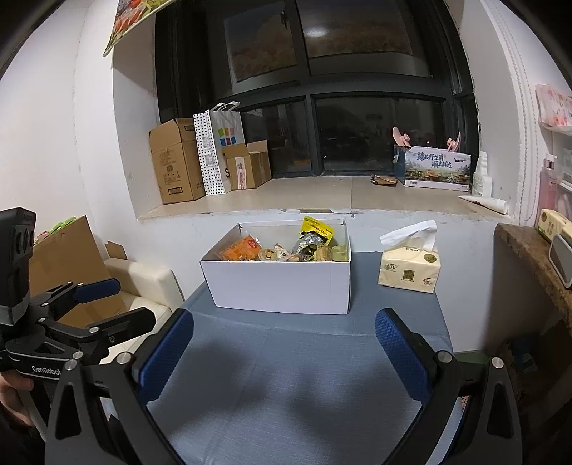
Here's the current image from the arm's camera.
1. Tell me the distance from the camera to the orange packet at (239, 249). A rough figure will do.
~50 cm.
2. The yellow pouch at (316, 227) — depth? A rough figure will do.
~53 cm.
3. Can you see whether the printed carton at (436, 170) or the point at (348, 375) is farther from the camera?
The printed carton at (436, 170).
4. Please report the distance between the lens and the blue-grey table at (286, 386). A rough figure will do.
~28 cm.
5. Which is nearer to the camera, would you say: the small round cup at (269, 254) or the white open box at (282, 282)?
The white open box.
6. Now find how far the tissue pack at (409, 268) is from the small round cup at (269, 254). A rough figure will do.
~32 cm.
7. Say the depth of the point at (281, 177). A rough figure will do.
~111 cm.
